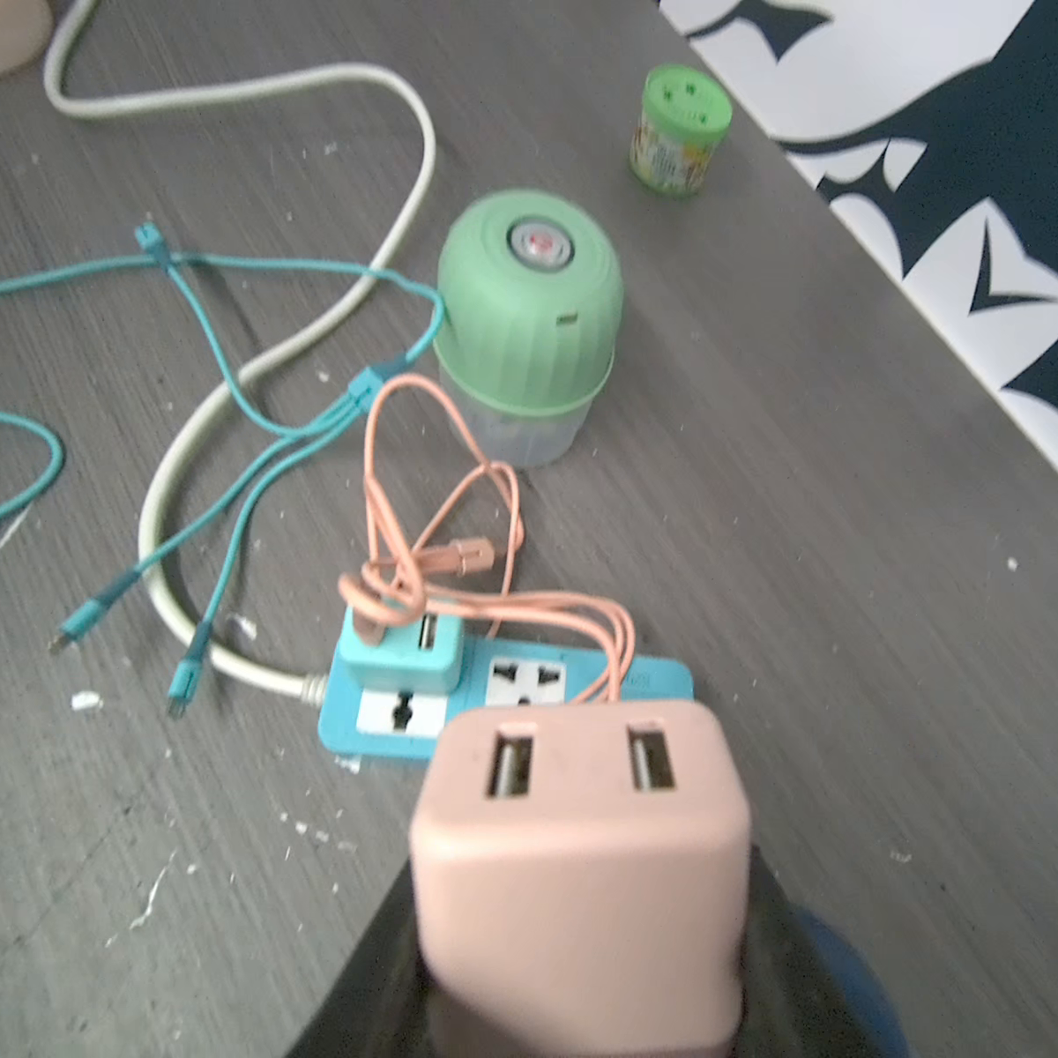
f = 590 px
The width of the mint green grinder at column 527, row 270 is 75 mm.
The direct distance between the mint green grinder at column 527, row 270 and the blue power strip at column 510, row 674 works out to 157 mm.
